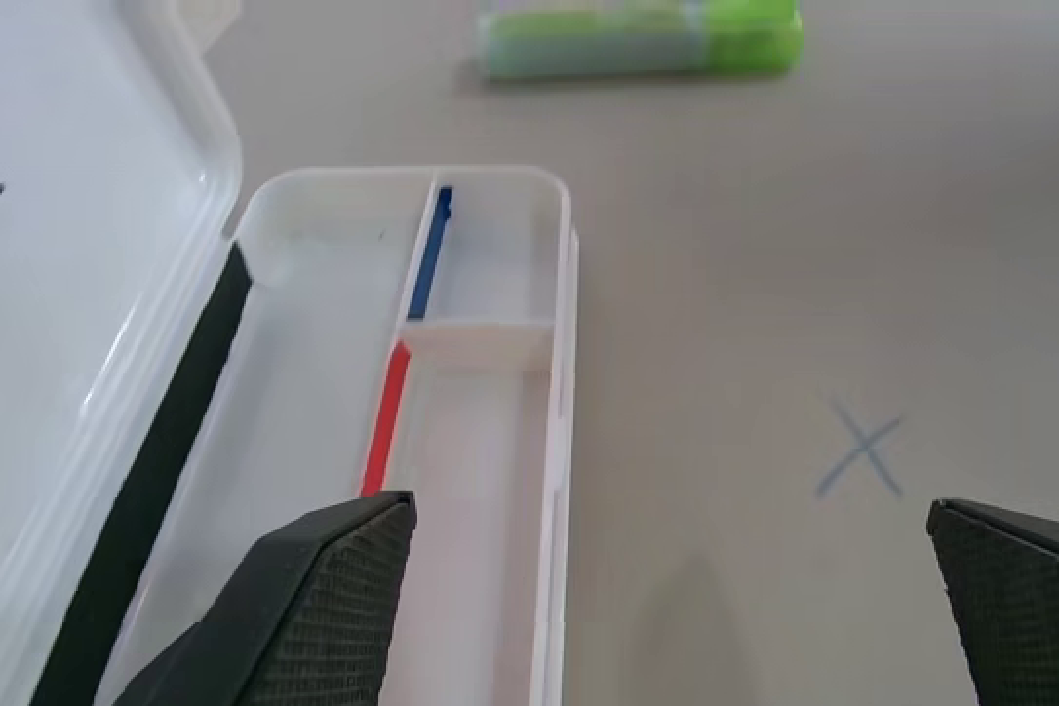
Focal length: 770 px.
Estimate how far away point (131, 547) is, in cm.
15.6
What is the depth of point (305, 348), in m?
0.200
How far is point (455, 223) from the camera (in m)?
0.224
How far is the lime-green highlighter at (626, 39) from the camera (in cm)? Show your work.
Physical span ≈ 11.6 cm
Endpoints: (480, 39), (802, 39)
Span in the image = 802 − 480 = 322 px
Depth = focal length × physical span / span in the image = 770 × 11.6 / 322 = 27.7 cm
